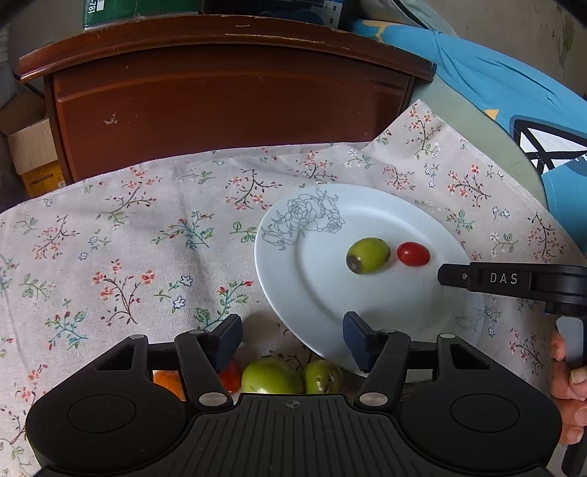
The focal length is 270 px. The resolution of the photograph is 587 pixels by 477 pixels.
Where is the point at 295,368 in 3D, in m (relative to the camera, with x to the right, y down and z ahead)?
(0.001, 0.070, 0.157)

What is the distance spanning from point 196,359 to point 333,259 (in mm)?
151

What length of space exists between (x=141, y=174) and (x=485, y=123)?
0.399 m

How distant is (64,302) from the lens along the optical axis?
148 mm

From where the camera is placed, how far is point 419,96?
0.328 m

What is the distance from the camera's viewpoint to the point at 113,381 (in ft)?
0.198

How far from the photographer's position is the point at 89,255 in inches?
7.10

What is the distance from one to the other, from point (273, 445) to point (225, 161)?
0.277 meters

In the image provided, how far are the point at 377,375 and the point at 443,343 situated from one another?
3.4 cm

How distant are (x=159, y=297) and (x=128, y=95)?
0.195 metres

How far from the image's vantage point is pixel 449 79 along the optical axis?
27.2cm

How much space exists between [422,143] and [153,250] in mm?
344

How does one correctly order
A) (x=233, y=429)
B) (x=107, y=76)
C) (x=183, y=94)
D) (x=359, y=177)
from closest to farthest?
(x=233, y=429), (x=107, y=76), (x=183, y=94), (x=359, y=177)

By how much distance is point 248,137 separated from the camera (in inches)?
11.58

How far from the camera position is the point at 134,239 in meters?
0.199

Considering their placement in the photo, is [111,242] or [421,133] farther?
[421,133]

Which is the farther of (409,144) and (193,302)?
(409,144)

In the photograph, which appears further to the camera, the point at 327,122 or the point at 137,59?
the point at 327,122

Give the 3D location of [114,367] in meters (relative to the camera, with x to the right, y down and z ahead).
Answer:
(-0.062, 0.039, 0.073)

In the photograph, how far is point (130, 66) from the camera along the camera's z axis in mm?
173

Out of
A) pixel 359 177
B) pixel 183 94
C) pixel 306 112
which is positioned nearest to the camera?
pixel 183 94

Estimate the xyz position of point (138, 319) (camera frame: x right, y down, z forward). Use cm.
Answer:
(-10.3, 4.3, 15.7)

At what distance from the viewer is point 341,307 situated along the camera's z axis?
0.182 meters
